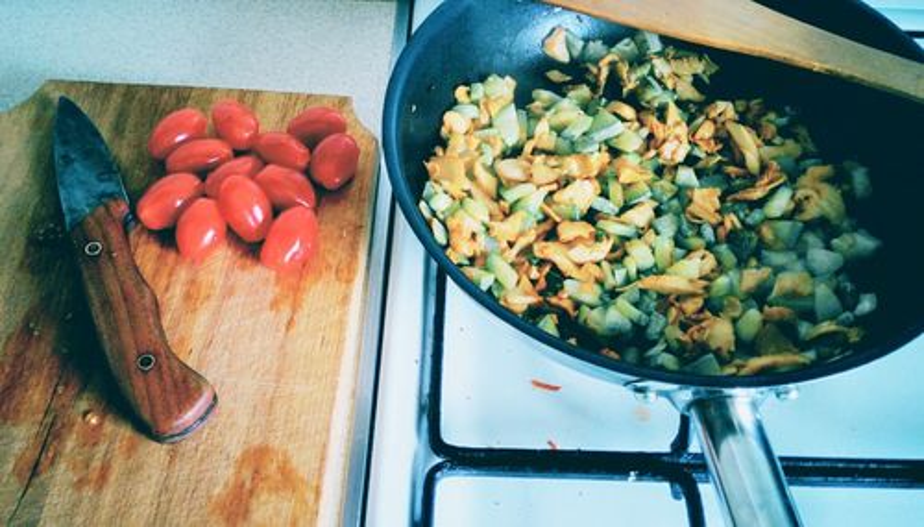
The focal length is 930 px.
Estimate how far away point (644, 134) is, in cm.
50.4
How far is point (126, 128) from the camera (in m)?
0.550
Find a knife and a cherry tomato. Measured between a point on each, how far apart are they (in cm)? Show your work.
Knife: pixel (121, 285), depth ≈ 46.8 cm
Cherry tomato: pixel (167, 200), depth ≈ 49.7 cm
Offset across the image ≈ 4.7 cm
Depth offset = 49.7 - 46.8 = 2.9 cm
Straight-line distance = √(offset across the image² + depth offset²) = √(4.7² + 2.9²) = 5.5 cm
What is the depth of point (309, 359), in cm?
47.0
